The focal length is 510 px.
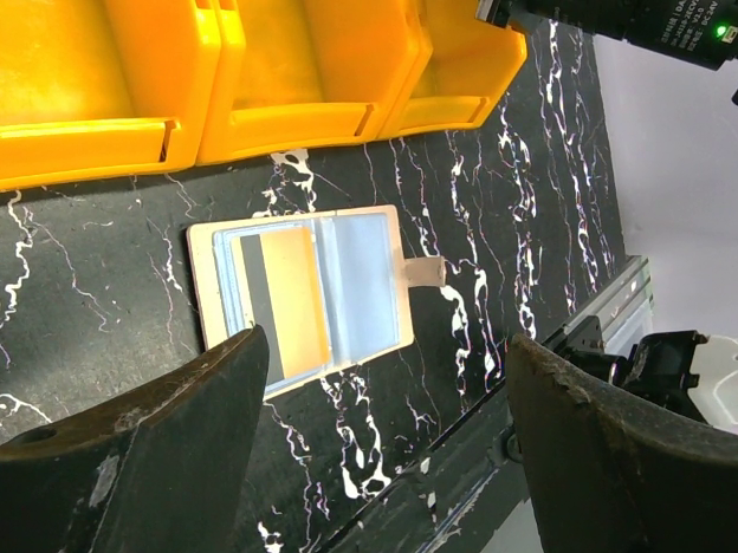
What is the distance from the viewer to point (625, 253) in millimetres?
688

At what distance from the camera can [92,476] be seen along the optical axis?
6.5 cm

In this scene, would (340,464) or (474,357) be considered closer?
(340,464)

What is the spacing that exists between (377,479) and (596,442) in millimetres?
310

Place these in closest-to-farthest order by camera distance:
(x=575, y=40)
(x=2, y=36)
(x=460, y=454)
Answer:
(x=2, y=36), (x=460, y=454), (x=575, y=40)

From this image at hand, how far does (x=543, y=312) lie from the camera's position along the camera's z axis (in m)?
0.529

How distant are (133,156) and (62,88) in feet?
0.178

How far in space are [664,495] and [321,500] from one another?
0.302m

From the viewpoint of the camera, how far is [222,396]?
11.2 cm

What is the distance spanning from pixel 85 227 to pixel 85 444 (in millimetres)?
200

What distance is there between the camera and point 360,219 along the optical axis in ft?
1.146

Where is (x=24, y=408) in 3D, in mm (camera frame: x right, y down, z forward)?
(-147, 57, 223)

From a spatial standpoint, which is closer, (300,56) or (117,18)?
(117,18)

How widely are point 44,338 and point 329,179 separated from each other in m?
0.184

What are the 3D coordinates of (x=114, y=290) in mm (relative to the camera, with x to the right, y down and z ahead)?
(-121, 7, 248)

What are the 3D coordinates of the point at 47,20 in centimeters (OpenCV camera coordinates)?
(-14.1, -11.3, 23.0)

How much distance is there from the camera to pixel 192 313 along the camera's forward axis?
0.900 feet

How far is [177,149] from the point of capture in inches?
8.98

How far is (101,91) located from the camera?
0.797 ft

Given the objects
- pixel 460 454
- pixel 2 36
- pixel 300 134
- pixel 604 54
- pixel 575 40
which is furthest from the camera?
pixel 604 54

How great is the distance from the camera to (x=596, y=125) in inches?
24.69

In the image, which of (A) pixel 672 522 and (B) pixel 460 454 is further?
(B) pixel 460 454

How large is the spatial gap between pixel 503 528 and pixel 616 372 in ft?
0.610
